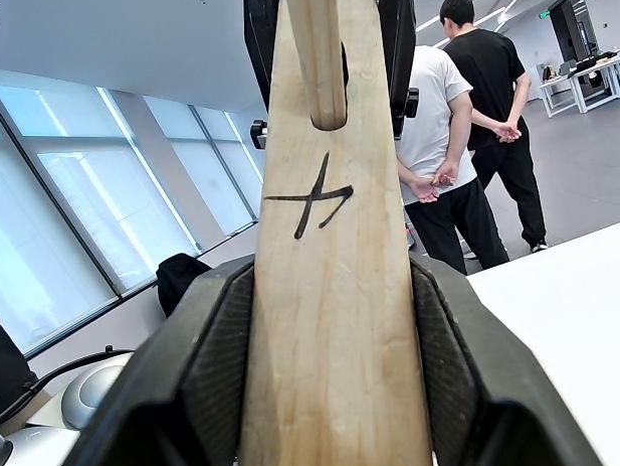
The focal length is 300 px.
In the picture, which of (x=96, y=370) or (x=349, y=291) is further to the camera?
(x=96, y=370)

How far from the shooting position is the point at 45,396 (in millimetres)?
266

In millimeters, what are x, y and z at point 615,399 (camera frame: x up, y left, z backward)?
(-196, -360, -327)

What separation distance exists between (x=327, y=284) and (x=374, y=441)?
0.123 ft

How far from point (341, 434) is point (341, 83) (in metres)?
0.09

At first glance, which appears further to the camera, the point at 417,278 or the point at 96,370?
the point at 96,370

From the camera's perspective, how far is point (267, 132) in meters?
0.10

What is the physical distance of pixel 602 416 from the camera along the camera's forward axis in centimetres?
31.8

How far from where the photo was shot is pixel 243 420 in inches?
2.81

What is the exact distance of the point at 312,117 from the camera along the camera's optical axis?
0.327 feet

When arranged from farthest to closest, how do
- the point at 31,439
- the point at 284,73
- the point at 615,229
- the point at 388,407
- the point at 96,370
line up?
1. the point at 615,229
2. the point at 96,370
3. the point at 31,439
4. the point at 284,73
5. the point at 388,407

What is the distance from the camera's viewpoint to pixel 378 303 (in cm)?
7.8

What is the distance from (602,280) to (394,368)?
0.66 meters

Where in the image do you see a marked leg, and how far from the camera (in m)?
(336, 292), 0.080 m

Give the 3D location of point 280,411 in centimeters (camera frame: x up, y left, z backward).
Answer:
(-4.2, 0.7, -7.1)

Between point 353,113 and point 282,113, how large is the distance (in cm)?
2.4

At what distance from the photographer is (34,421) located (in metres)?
0.23

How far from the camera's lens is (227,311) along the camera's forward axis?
70mm
